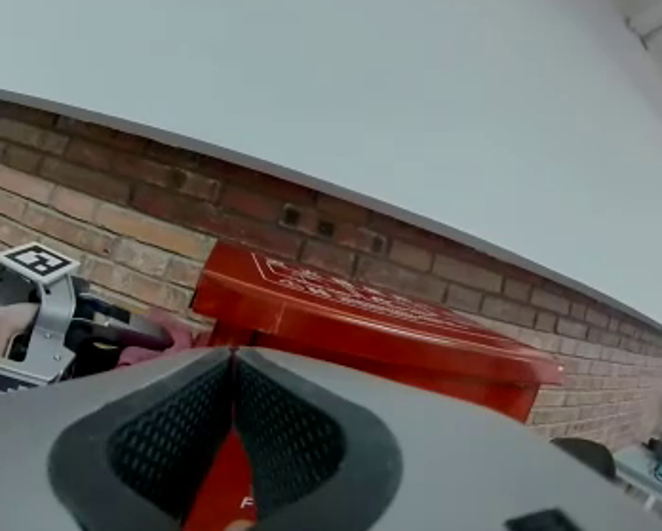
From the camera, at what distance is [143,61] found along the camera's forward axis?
318 millimetres

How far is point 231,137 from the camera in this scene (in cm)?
38.3

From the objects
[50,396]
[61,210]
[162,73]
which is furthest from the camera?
[61,210]

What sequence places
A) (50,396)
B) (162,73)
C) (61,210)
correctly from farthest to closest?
(61,210) > (162,73) > (50,396)

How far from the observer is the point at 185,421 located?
0.277ft

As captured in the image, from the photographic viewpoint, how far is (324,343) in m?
0.17

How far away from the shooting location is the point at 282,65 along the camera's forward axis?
0.39 meters

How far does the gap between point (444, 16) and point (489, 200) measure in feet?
1.23

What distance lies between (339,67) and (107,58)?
0.41m

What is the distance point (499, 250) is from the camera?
570mm

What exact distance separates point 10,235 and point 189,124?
51.1cm

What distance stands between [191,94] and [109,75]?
0.15 meters

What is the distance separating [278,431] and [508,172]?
614 millimetres

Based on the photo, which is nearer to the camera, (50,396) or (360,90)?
(50,396)

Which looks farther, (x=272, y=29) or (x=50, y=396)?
(x=272, y=29)

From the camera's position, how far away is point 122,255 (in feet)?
1.57

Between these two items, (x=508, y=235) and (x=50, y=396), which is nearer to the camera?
(x=50, y=396)

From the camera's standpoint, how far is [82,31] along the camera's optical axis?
0.876ft

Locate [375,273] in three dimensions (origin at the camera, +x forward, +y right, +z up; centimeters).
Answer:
(63.7, 9.4, -1.7)

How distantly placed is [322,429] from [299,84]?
45.9cm

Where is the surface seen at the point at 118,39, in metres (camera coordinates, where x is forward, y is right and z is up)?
(0.294, -0.339, 0.373)

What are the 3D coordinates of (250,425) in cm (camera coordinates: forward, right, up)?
(10.9, -2.8, -6.4)

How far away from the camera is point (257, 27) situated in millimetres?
361
